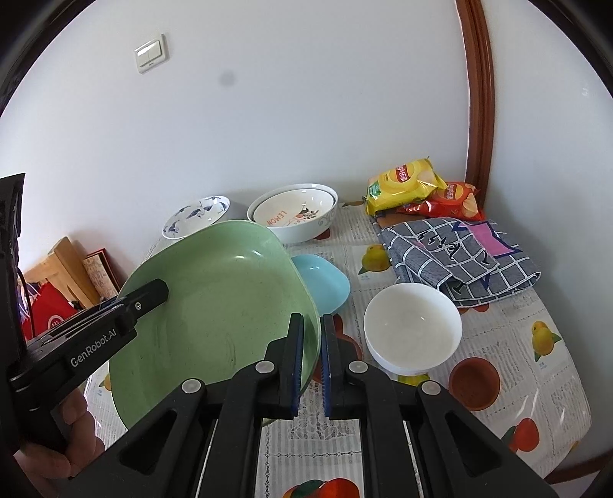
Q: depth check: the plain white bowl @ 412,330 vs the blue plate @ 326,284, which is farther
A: the blue plate
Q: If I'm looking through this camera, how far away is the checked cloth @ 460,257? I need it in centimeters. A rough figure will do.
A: 35 centimeters
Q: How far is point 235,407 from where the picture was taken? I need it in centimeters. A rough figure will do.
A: 6 centimeters
